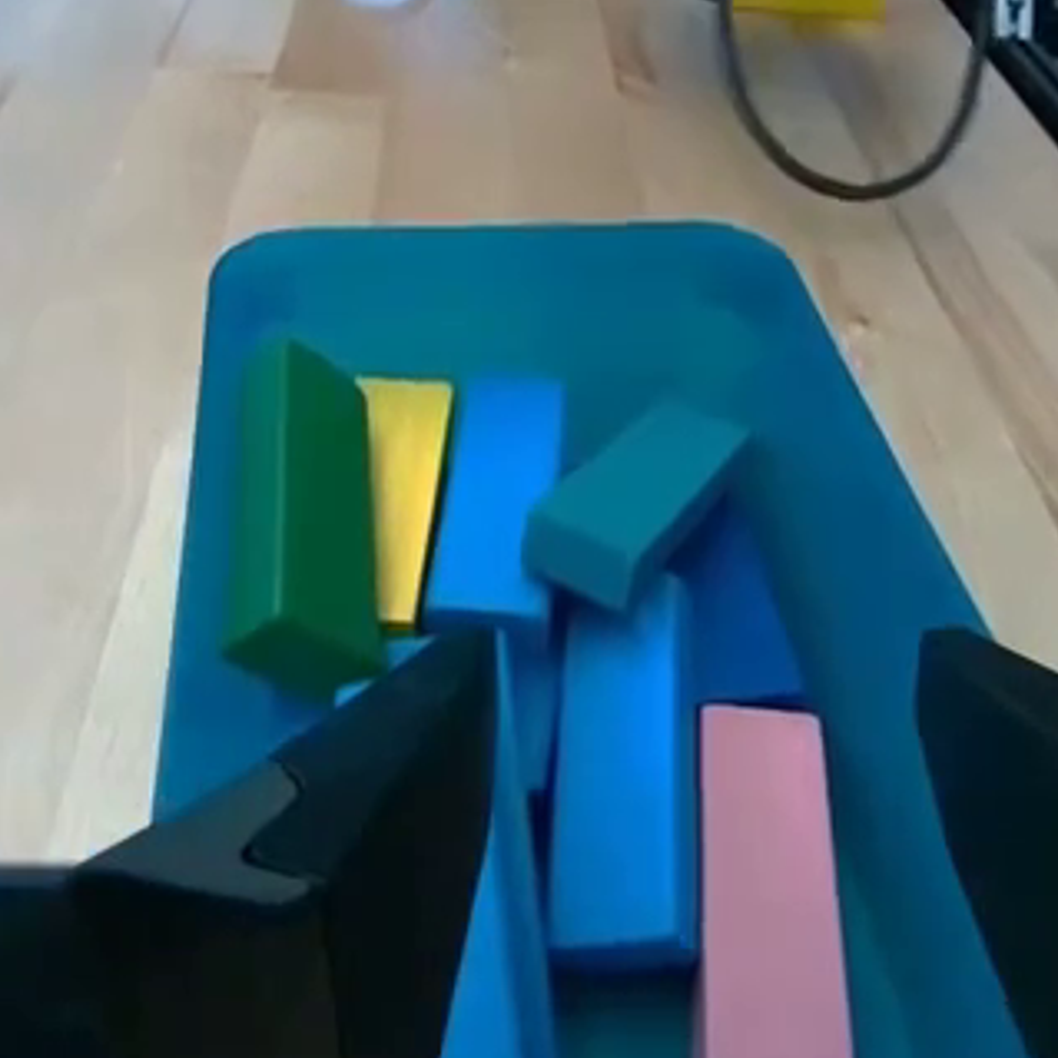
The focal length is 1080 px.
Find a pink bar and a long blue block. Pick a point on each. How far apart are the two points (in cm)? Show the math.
Pink bar: pixel (777, 1033), depth ≈ 16.7 cm
Long blue block: pixel (621, 897), depth ≈ 17.8 cm
Offset across the image ≈ 3.0 cm
Depth offset = 17.8 − 16.7 = 1.1 cm
Distance = √(offset across the image² + depth offset²) = √(3.0² + 1.1²) = 3.2 cm
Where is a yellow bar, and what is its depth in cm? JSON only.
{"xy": [409, 402], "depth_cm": 23.3}
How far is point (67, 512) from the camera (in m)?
0.260
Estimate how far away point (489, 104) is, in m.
0.431
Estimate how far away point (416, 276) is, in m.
0.245
